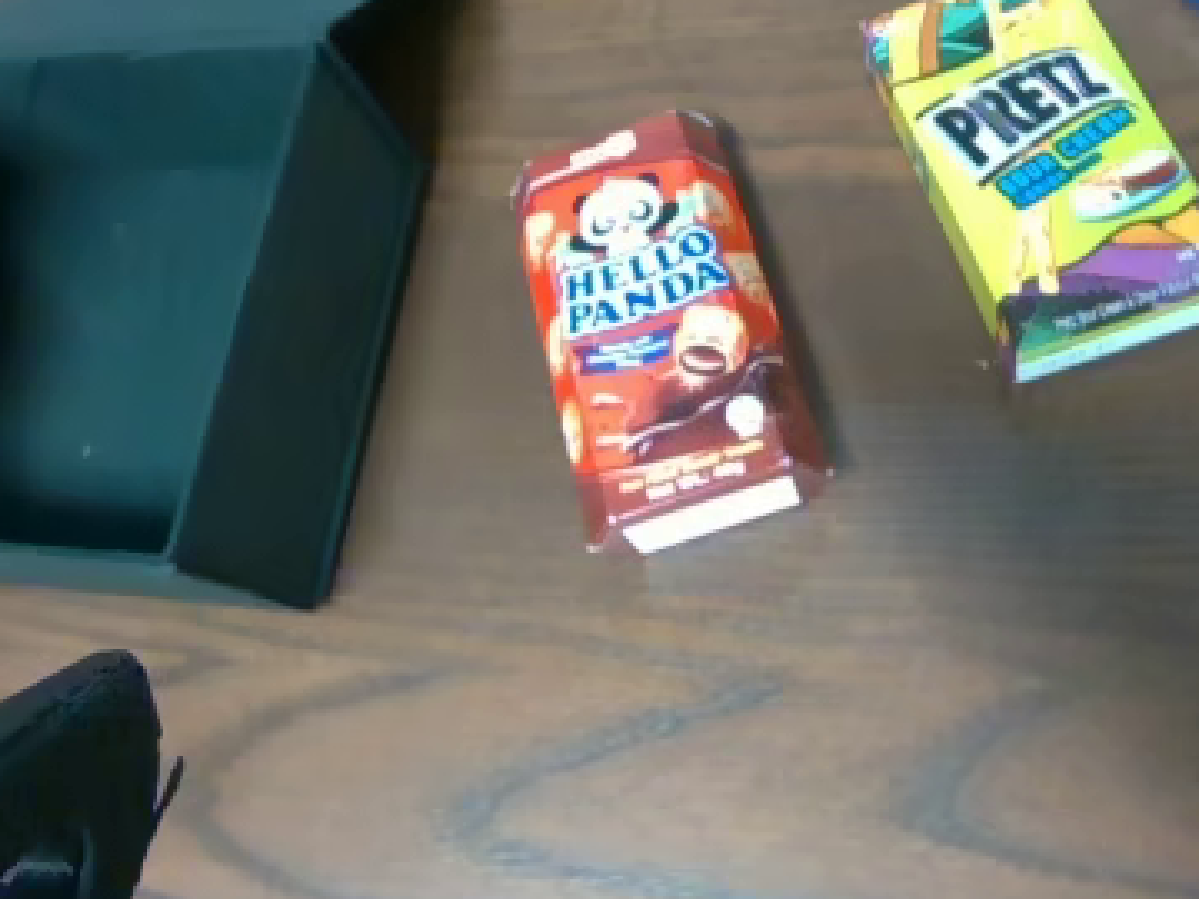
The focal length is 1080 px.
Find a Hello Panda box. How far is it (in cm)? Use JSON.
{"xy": [694, 454], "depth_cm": 32.6}
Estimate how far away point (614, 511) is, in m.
0.33
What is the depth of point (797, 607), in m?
0.34
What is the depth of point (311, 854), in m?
0.34
